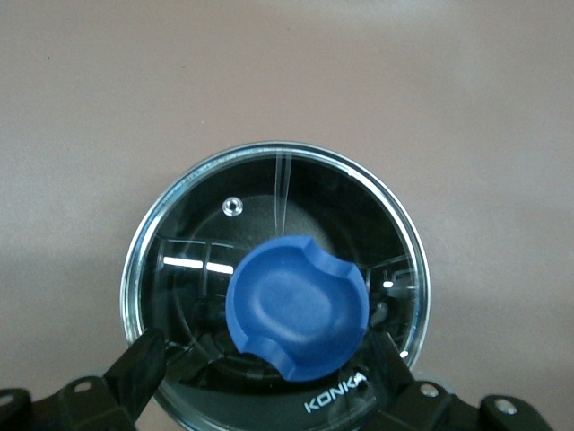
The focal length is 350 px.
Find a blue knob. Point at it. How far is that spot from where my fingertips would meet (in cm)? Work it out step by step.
Where the fingertips would meet: at (268, 350), depth ≈ 16.4 cm
Blue knob: at (296, 305), depth ≈ 15.2 cm
Forward = object depth - fingertip depth = 15.2 - 16.4 = -1.2 cm
Right of the fingertips ≈ 1.3 cm
Down from the fingertips ≈ -2.5 cm
Distance = sqrt(forward^2 + right^2 + down^2) = sqrt((-1.2)^2 + 1.3^2 + (-2.5)^2) = 3.1 cm
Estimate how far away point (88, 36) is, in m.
0.279
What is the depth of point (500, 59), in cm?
32.7
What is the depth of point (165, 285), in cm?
20.1
